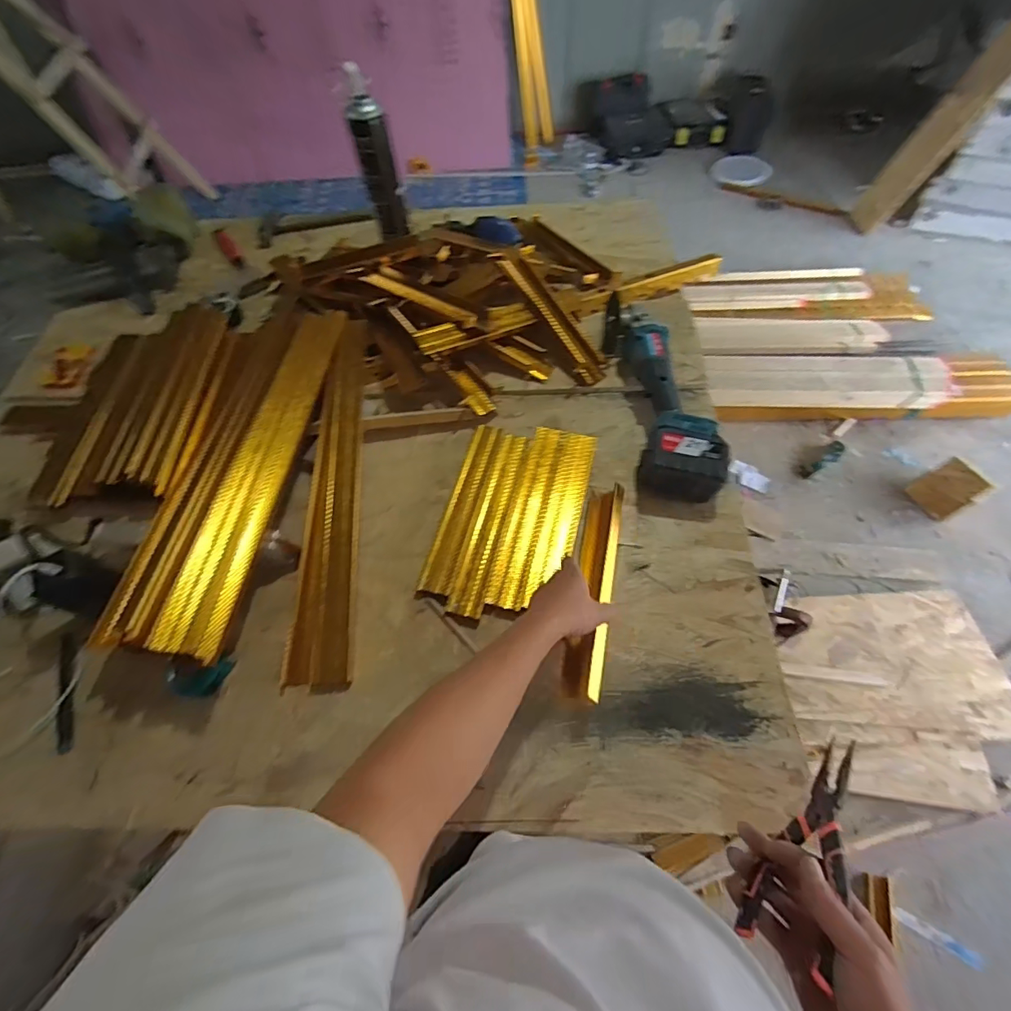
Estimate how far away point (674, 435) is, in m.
0.713
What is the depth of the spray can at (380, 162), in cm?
82.6
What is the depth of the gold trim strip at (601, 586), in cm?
63.1
